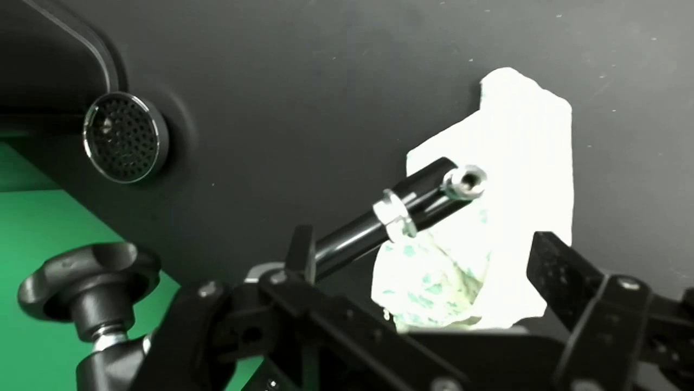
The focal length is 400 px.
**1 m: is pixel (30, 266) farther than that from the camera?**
No

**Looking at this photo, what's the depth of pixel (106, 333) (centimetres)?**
21.8 cm

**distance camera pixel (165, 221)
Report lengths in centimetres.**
44.3 cm

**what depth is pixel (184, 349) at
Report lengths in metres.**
0.086 m

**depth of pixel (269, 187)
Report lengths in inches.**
15.9 in

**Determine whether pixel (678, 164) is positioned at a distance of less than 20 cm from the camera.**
No

